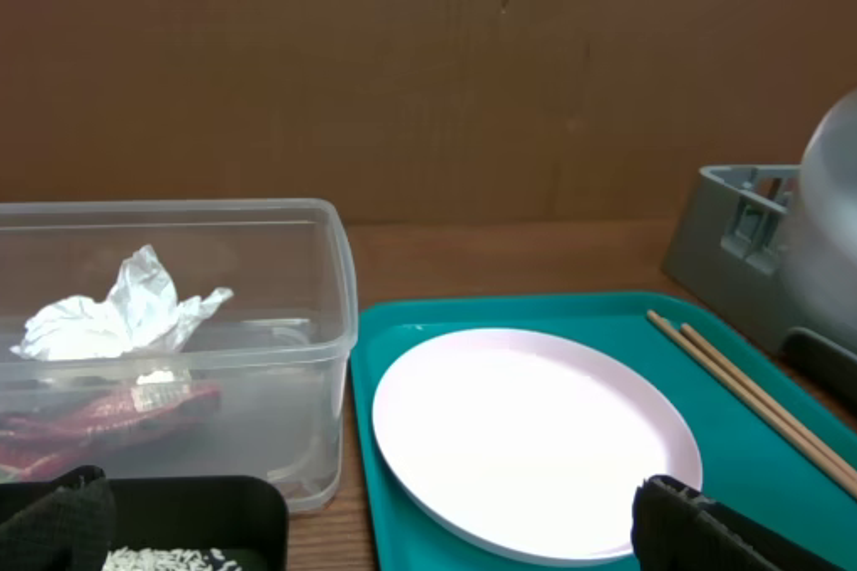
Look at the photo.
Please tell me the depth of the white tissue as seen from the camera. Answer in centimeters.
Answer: 34.4 centimeters
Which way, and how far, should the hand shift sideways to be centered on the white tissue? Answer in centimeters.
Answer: left 15.1 centimeters
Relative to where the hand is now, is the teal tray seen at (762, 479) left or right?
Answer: right
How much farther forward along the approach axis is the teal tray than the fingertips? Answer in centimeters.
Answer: 17.1 centimeters
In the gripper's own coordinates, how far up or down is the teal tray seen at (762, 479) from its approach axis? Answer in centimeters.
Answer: down 16.2 centimeters
